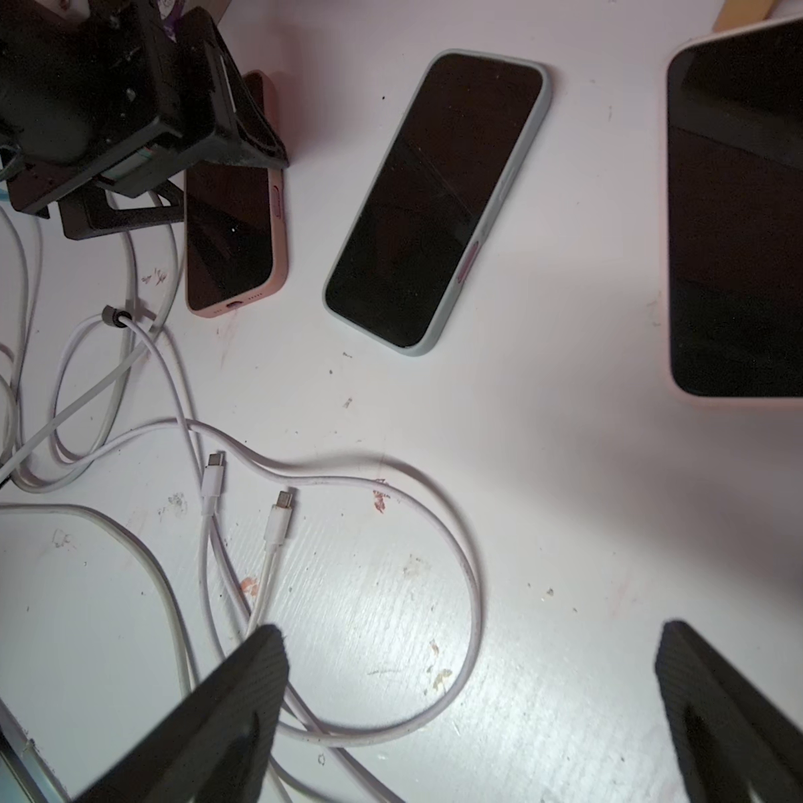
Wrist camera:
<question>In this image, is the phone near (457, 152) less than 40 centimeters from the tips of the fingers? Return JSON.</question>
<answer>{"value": true}</answer>
